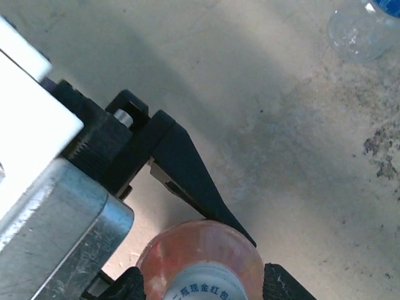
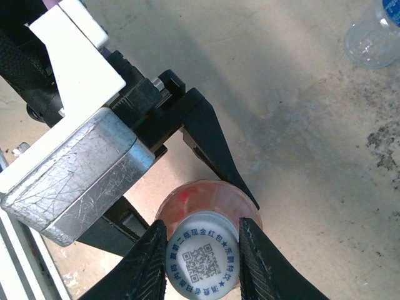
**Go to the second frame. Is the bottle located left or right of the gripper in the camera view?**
Right

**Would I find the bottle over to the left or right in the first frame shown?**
Right

